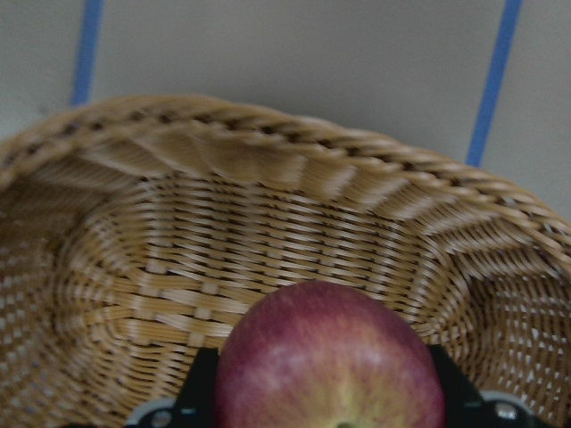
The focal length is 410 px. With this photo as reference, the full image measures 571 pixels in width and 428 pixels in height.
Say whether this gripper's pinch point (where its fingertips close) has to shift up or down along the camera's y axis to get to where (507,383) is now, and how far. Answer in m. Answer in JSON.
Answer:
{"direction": "down", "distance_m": 0.046}

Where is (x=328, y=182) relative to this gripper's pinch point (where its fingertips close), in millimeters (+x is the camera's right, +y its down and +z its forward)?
(10, -74, 56)

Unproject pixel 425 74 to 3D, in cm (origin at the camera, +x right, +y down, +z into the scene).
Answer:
(8.2, -8.3, 24.7)

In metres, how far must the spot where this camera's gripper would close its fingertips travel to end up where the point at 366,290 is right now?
0.10

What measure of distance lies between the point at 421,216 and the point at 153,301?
0.16 meters

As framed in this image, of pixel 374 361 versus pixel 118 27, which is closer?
pixel 374 361

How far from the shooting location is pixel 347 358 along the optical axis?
0.398 feet

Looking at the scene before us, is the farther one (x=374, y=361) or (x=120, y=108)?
(x=120, y=108)

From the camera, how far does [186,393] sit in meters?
0.12

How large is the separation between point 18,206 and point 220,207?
98 millimetres

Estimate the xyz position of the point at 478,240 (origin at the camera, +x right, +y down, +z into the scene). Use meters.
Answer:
(0.104, 0.014, 0.226)

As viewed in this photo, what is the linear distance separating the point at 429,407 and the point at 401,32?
0.670 ft

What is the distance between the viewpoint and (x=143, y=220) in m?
0.23

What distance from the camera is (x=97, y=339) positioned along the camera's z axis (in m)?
0.24

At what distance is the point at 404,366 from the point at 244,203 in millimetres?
140

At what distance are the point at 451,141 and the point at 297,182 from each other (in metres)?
0.10

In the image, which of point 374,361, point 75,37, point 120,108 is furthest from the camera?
point 75,37

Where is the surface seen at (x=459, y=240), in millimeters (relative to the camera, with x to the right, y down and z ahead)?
(98, 15, 236)

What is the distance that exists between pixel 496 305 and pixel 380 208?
0.10 meters

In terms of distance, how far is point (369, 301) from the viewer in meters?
0.14

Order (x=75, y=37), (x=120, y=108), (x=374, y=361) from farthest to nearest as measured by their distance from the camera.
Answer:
(x=75, y=37)
(x=120, y=108)
(x=374, y=361)

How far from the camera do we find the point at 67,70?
0.767 ft

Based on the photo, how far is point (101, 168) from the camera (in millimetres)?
201

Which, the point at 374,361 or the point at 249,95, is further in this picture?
the point at 249,95

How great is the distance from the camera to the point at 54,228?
22.4 centimetres

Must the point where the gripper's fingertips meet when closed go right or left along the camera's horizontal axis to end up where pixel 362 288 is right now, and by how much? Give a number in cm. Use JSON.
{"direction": "right", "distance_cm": 3.4}

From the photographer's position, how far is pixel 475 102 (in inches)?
9.89
